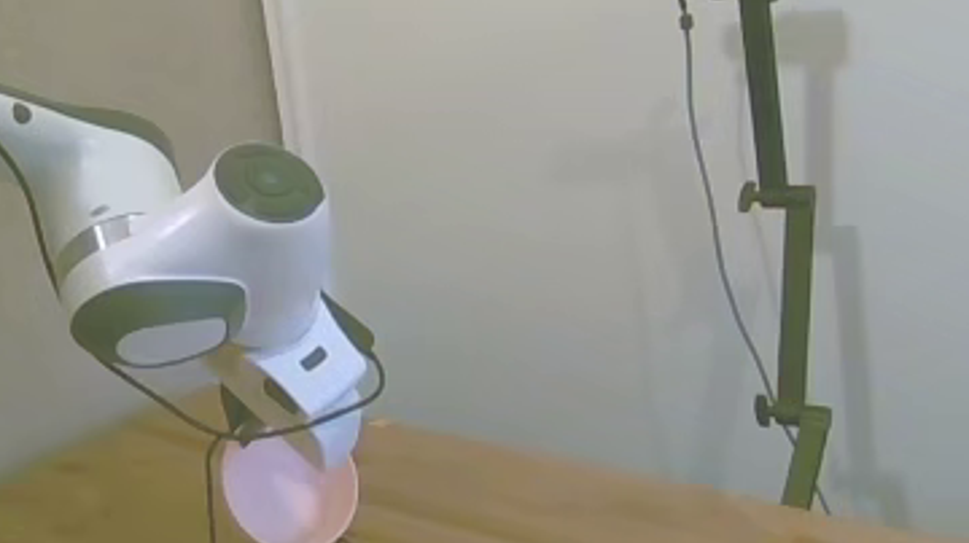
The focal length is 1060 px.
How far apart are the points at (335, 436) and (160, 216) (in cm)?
22.6
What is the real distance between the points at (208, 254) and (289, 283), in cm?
6.0
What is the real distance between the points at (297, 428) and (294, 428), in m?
0.004
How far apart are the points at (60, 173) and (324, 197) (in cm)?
17.2
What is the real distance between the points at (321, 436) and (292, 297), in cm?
12.7
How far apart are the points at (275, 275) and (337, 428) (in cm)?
16.0
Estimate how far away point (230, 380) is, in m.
0.834
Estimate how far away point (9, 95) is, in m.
0.647
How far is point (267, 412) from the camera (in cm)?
81.5
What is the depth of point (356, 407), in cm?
78.0
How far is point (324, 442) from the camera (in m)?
0.767
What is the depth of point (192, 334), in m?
0.660
